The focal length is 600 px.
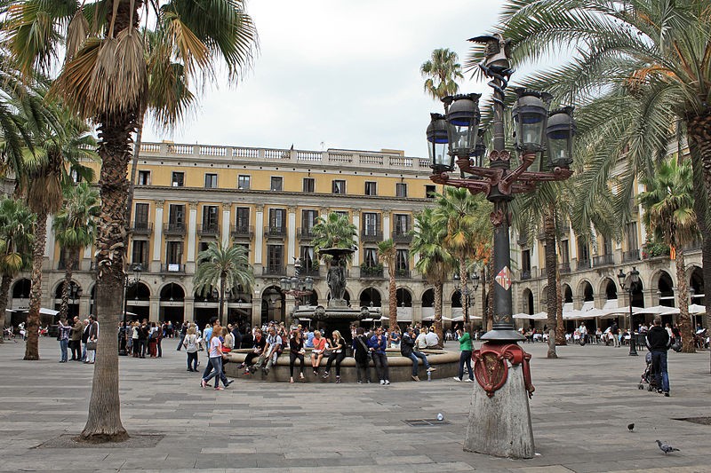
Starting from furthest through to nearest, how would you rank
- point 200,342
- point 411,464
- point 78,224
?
point 78,224, point 200,342, point 411,464

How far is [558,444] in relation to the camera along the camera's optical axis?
25.1 ft

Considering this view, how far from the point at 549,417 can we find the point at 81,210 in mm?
34444

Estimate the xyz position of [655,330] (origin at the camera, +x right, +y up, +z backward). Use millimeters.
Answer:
(6055, -1902, -12109)

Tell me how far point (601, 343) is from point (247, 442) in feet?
125

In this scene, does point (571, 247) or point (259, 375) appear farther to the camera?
point (571, 247)

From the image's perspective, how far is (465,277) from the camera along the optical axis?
33594mm

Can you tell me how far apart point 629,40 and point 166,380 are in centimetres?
1341

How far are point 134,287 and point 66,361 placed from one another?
32314 millimetres

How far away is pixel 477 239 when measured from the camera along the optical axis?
33344 mm

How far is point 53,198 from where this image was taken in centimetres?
1716

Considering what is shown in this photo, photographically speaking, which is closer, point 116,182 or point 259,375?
point 116,182

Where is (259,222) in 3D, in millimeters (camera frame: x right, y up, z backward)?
(-8484, 1251, -52781)

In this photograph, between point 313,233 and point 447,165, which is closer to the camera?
point 447,165

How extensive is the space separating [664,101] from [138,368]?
16.4m

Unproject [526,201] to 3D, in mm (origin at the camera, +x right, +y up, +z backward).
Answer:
(3415, 710, -11977)

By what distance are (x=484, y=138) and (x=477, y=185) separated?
3.77 m

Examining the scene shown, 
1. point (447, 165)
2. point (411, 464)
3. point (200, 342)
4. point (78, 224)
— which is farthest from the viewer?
point (78, 224)

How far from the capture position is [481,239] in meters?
33.9

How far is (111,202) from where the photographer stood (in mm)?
7965

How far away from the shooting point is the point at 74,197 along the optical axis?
119ft

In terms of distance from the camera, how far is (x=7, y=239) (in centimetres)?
3456

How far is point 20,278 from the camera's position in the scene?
1892 inches
